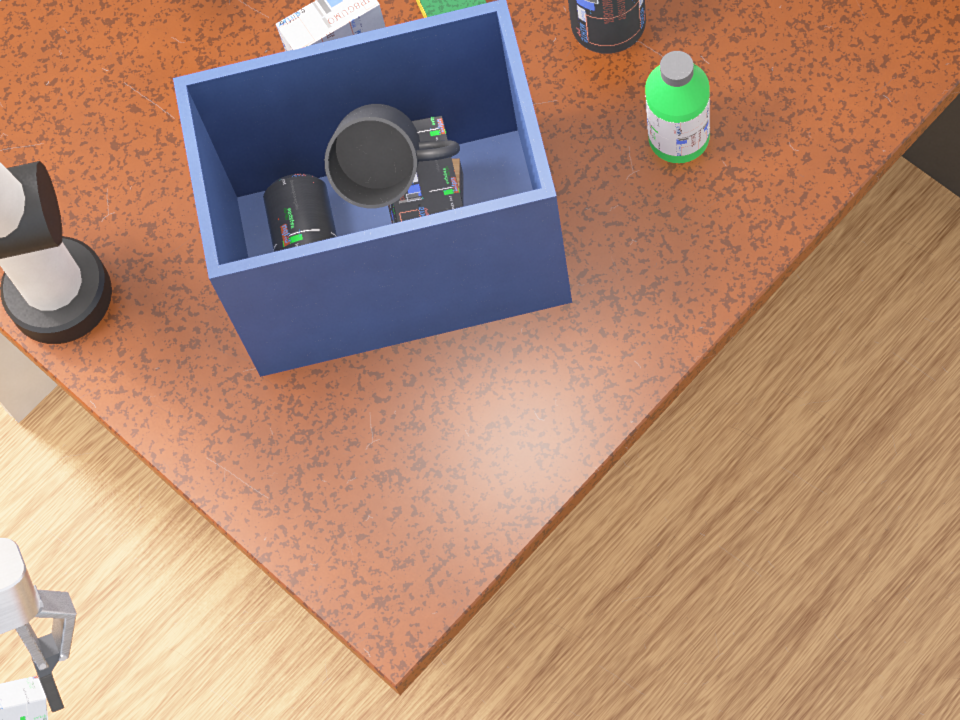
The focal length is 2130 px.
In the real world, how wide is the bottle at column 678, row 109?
roughly 0.2 feet

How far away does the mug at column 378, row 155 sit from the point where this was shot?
I'd estimate 6.3 feet.

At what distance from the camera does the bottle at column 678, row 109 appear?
Roughly 6.4 feet.

